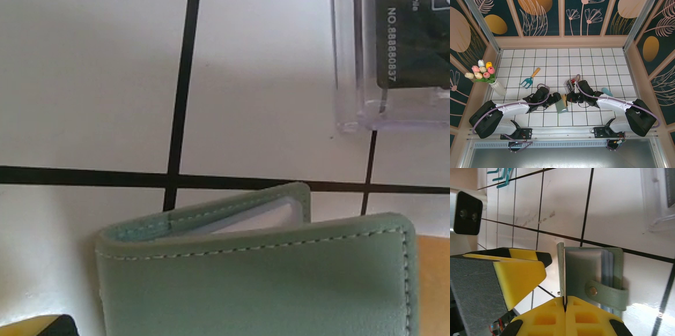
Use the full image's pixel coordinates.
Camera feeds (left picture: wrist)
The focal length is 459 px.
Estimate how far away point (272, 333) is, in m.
0.110
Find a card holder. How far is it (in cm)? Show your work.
Pixel: (239, 306)
Edge pixels: (104, 314), (418, 314)
Size in the image = 418 - 104 = 314 px
Real size ≈ 7.5 cm
Distance = focal length · real size / size in the image = 459 · 7.5 / 314 = 11.0 cm
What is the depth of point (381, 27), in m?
0.174
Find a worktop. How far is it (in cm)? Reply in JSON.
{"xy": [43, 30], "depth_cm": 10.0}
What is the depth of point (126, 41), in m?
0.113
